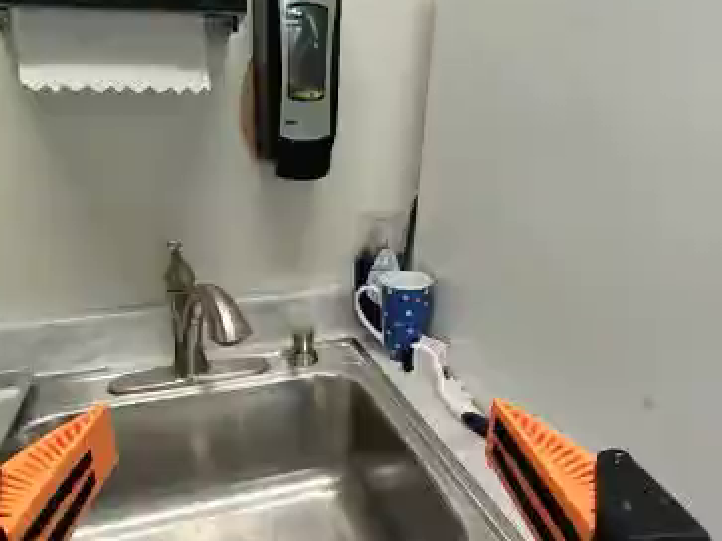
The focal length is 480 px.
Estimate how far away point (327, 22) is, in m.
0.644
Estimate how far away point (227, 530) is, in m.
0.759
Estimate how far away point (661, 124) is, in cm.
40.9
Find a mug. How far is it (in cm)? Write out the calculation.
Pixel: (404, 291)
Opposite edges: (379, 281), (424, 332)
Size in the image = sqrt((424 - 379)^2 + (332 - 281)^2) = 68 px
True size ≈ 11.4 cm
Distance from the camera = focal length * true size / size in the image = 480 * 11.4 / 68 = 80.5 cm
